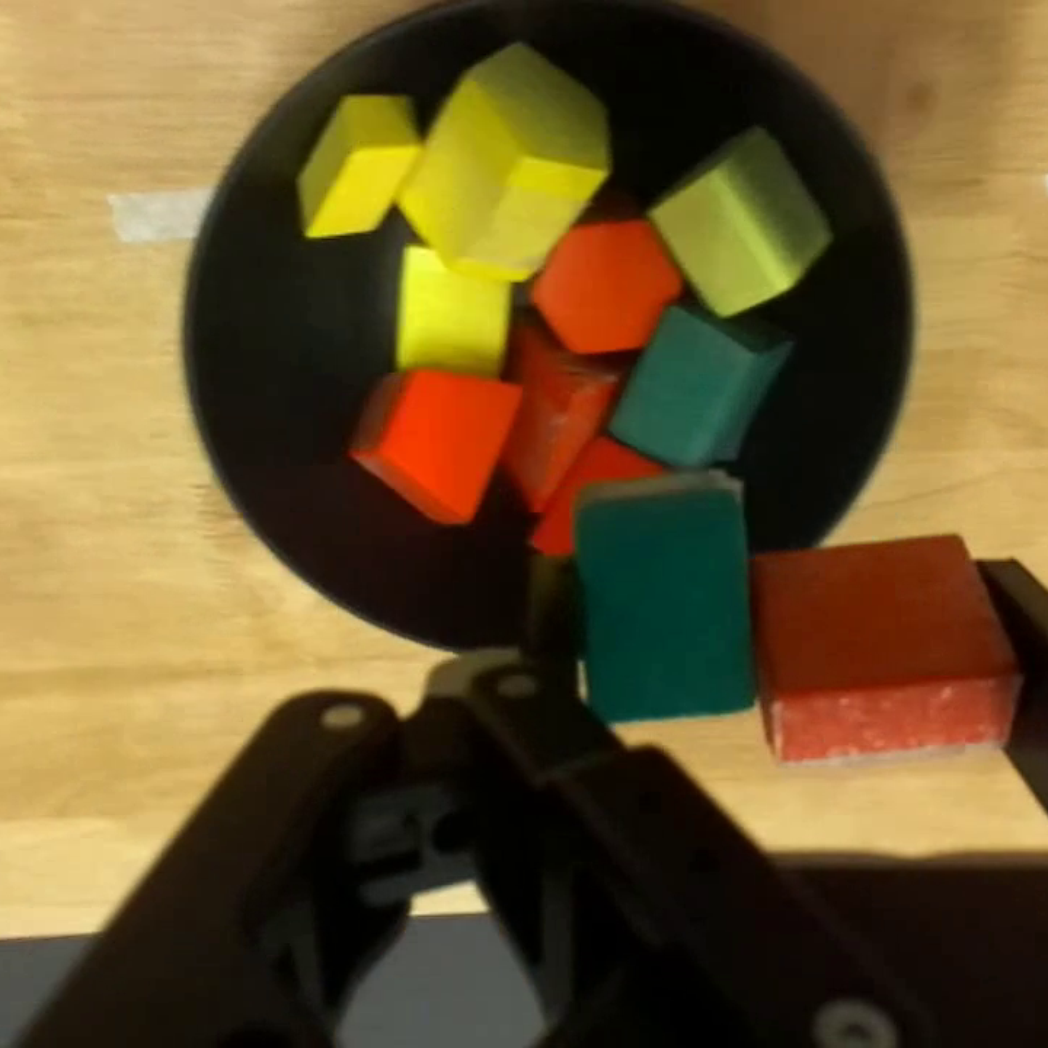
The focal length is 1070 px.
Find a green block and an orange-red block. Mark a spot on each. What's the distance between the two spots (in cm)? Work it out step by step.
Green block: pixel (660, 536), depth ≈ 15.6 cm
Orange-red block: pixel (440, 412), depth ≈ 27.8 cm
Gap in the image plane ≈ 5.9 cm
Depth gap = 27.8 - 15.6 = 12.2 cm
Straight-line distance = √(gap in the image plane² + depth gap²) = √(5.9² + 12.2²) = 13.6 cm
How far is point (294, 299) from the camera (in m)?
0.275
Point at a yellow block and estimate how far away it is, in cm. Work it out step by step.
Position in the image: (363, 157)
Edges: (320, 236), (397, 96)
Size in the image = √((397 - 320)² + (236 - 96)²) = 160 px
True size ≈ 3.8 cm
Depth = focal length · true size / size in the image = 1070 · 3.8 / 160 = 25.4 cm
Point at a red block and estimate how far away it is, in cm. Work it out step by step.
Position in the image: (887, 660)
Edges: (757, 661), (1004, 636)
Size in the image = √((1004 - 757)² + (661 - 636)²) = 248 px
True size ≈ 3.4 cm
Depth = focal length · true size / size in the image = 1070 · 3.4 / 248 = 14.7 cm
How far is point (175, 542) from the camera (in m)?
0.347
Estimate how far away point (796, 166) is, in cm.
26.4
